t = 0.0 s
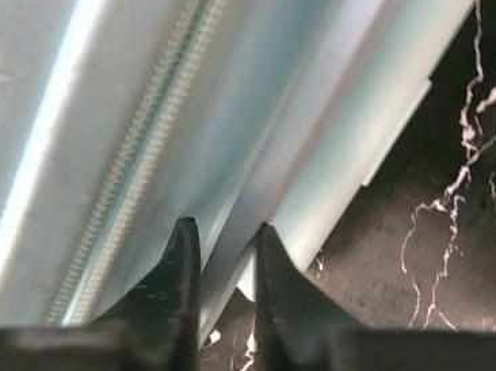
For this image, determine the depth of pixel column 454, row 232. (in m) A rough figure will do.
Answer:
0.20
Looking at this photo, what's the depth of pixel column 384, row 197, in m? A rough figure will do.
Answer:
0.21
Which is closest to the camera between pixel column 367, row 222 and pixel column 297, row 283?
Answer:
pixel column 297, row 283
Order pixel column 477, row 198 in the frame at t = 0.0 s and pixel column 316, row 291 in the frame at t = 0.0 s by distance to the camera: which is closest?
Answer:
pixel column 316, row 291 in the frame at t = 0.0 s
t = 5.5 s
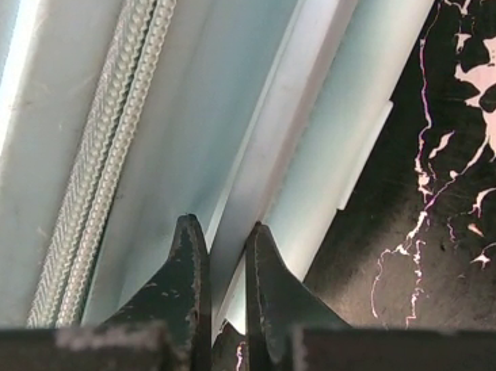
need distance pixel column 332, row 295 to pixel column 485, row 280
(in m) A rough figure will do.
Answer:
0.06
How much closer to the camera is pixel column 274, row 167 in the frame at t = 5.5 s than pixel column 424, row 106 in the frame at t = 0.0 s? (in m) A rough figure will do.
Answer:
0.07
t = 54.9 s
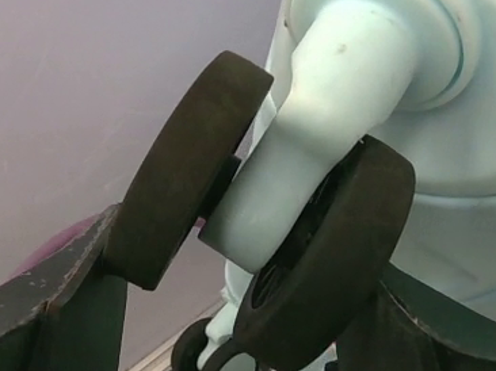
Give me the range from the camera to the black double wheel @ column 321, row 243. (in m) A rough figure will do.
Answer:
0.11
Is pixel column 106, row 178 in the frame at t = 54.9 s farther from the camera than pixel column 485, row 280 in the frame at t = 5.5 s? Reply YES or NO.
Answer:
YES
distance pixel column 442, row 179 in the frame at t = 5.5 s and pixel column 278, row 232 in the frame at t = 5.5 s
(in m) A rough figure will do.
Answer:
0.06
